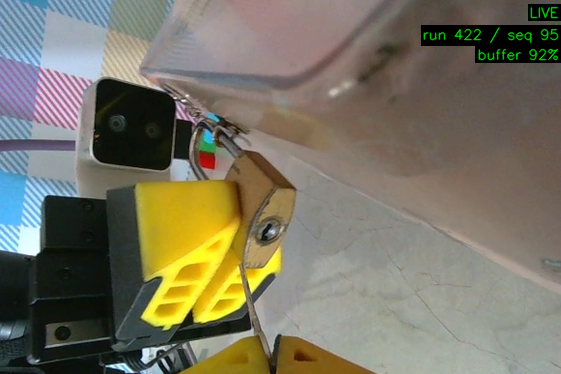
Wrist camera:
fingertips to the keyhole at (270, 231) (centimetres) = 4.2
